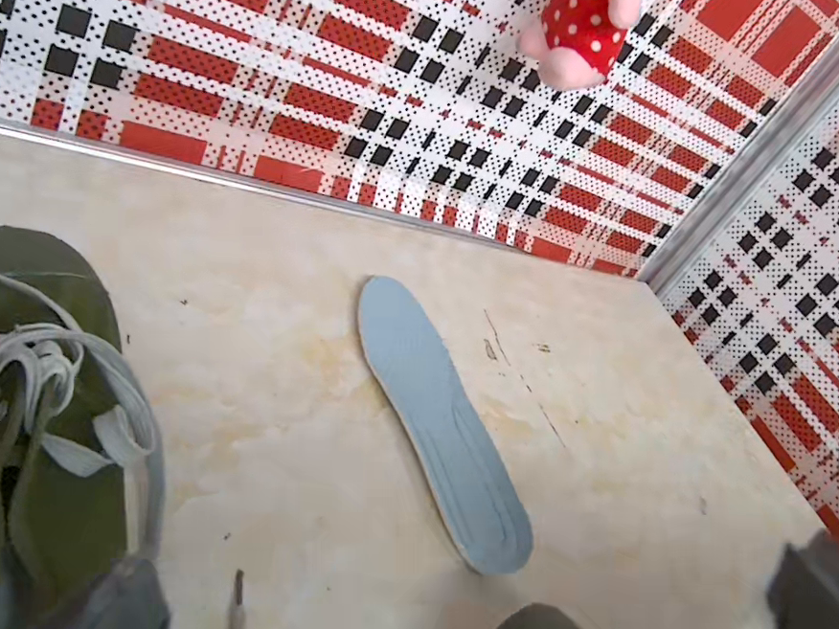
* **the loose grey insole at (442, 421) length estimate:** 23.1 centimetres.
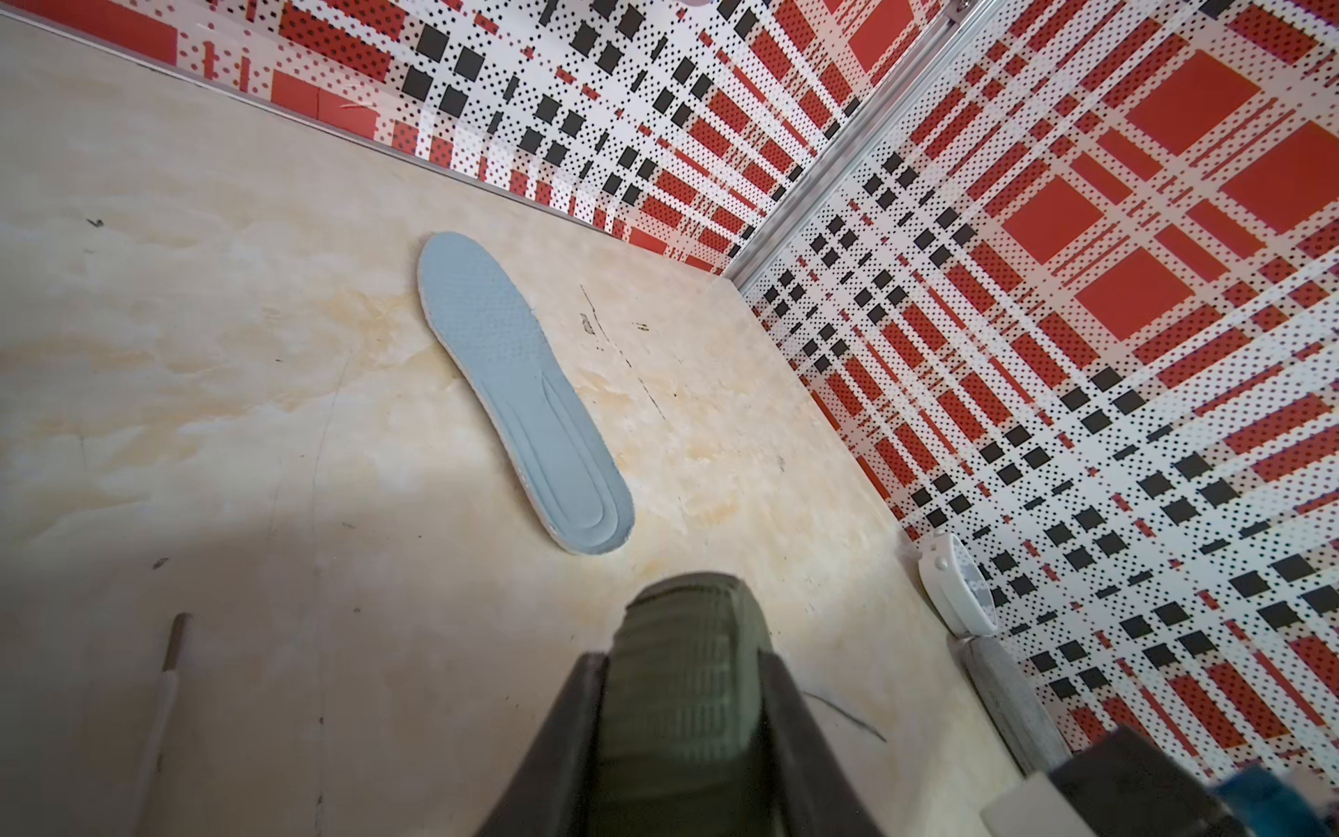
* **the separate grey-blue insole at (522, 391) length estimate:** 23.3 centimetres.
